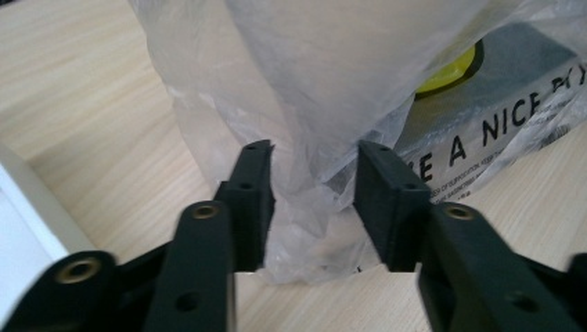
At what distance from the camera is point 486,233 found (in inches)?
2.61

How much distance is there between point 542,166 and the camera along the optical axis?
22.3 centimetres

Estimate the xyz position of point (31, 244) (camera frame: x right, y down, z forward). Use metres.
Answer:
(-0.160, 0.047, 0.182)

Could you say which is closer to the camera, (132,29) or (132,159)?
(132,159)

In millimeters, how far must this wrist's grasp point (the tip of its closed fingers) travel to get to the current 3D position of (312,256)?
85

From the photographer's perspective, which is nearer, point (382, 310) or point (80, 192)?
point (382, 310)

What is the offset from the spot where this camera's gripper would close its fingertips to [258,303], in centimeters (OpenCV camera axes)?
(-3.0, 7.6, 5.9)

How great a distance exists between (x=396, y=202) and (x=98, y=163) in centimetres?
21.1

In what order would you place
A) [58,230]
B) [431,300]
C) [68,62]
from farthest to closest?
[68,62]
[58,230]
[431,300]

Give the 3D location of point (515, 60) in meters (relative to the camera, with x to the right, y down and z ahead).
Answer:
(0.147, -0.070, 0.197)

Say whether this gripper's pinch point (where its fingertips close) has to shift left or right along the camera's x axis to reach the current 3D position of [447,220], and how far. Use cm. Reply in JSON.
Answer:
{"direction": "right", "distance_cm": 2.7}

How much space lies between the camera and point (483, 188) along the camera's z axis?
0.212 meters

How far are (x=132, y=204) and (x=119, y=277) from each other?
6.01 inches

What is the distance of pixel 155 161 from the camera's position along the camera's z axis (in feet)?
0.700

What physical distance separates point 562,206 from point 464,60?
12.6 cm

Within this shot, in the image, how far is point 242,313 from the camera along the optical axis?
0.167 meters

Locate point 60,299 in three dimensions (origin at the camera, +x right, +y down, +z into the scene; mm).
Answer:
(-41, 23, 52)

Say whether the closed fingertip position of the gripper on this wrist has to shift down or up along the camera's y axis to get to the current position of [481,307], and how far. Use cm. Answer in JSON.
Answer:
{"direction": "down", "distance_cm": 2.2}

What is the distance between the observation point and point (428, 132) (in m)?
0.165

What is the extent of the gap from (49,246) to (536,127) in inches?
10.93

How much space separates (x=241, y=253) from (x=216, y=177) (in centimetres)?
12.7

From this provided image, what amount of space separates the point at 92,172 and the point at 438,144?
0.735 ft

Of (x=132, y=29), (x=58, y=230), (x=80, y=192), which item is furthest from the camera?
(x=132, y=29)

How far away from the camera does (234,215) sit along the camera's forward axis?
7.9 centimetres

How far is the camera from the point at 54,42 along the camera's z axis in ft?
0.890

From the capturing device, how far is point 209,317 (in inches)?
1.85
